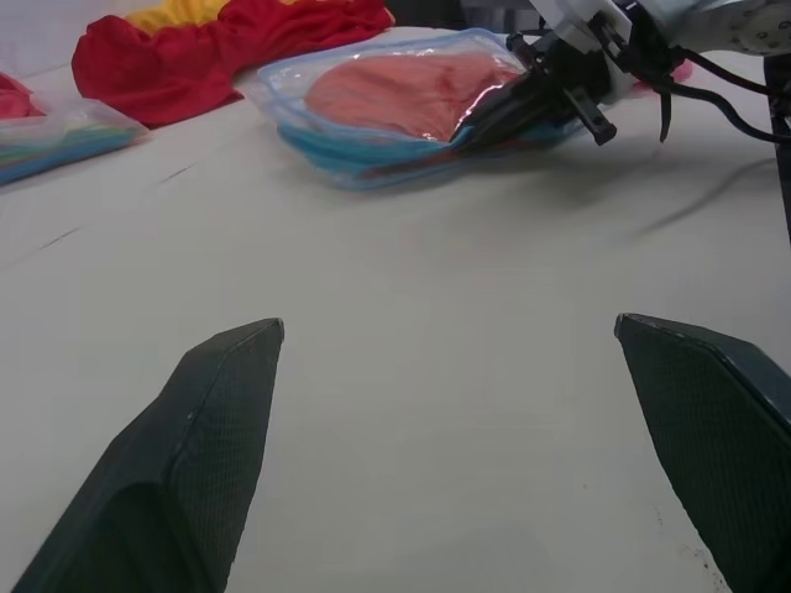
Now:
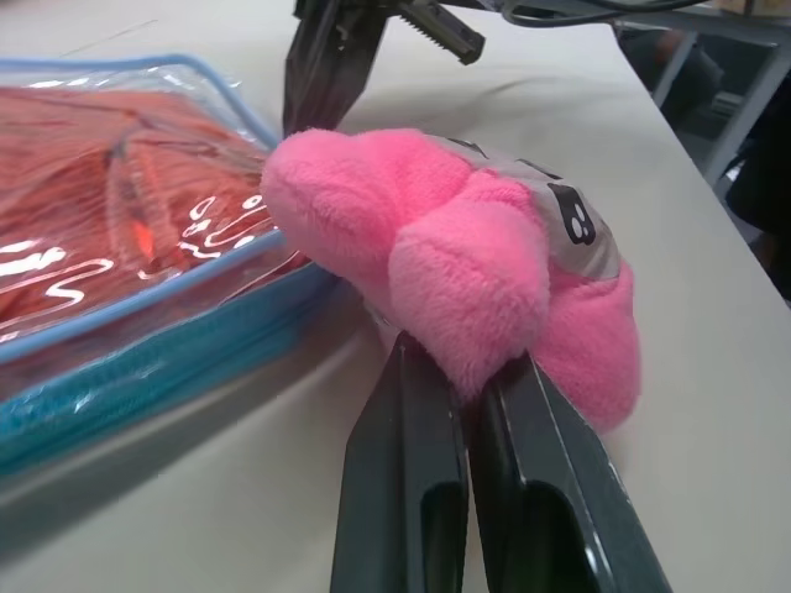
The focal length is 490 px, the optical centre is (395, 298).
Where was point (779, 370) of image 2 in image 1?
out of view
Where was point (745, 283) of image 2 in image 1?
out of view
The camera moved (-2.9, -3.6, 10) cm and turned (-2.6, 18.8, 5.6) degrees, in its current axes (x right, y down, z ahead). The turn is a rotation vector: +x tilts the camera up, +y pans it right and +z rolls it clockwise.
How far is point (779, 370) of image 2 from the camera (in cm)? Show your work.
Match in image 1: out of view, so can't triangulate
Depth by eye ≈ 16.3 cm
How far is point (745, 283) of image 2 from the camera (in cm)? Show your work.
Match in image 1: out of view, so can't triangulate
Depth by eye ≈ 20.1 cm
